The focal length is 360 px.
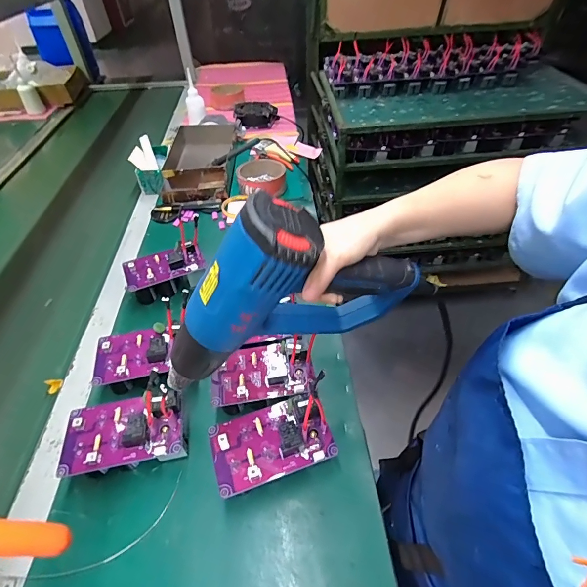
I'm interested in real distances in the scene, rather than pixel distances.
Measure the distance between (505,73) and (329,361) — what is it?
1.289 m

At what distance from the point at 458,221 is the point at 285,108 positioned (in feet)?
3.672

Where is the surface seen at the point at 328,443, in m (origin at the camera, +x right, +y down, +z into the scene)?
(0.041, 0.176, 0.426)

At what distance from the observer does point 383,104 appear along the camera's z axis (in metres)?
1.181

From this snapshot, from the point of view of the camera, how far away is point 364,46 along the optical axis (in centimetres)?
128.9

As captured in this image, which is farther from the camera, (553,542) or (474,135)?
(474,135)

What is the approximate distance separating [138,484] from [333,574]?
0.251 meters

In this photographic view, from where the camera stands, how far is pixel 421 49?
1.318m

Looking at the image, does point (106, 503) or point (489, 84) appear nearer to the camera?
point (106, 503)

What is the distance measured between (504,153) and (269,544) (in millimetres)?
1269

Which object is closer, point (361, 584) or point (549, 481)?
point (549, 481)

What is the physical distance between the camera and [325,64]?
1.285 m

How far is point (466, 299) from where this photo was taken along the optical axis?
1.580 m

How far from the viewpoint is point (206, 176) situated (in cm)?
88.8

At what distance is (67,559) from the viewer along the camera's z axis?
1.293 ft

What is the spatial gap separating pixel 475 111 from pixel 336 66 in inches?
18.99

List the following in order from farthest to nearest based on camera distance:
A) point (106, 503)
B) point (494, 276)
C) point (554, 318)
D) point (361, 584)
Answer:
point (494, 276) > point (106, 503) > point (361, 584) > point (554, 318)

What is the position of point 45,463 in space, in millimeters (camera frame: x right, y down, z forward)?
(-324, 223, 475)

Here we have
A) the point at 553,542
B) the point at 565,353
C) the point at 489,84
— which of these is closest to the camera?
the point at 553,542

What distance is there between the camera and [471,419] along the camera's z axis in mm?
258

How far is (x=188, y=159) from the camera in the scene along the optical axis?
1.028m

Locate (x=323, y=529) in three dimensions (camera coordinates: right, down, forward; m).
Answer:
(0.035, 0.269, 0.414)

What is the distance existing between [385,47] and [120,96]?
106.5 cm
